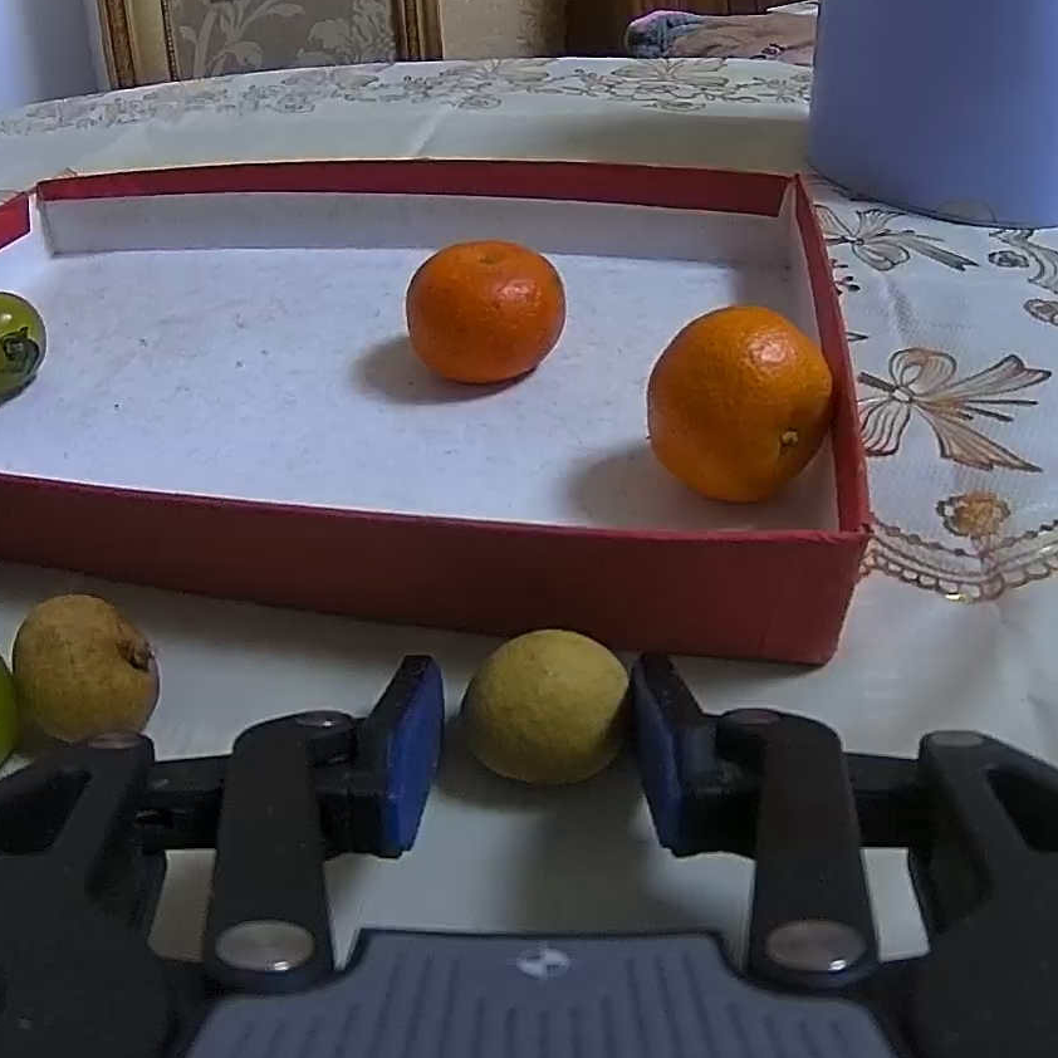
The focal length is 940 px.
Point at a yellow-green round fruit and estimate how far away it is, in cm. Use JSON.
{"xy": [542, 710], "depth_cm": 13.6}
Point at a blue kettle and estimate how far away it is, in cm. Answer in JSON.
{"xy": [975, 64], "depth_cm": 34.1}
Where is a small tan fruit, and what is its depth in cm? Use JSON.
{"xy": [88, 676], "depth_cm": 15.4}
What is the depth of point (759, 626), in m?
0.169
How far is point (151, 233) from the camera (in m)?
0.355
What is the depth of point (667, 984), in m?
0.054
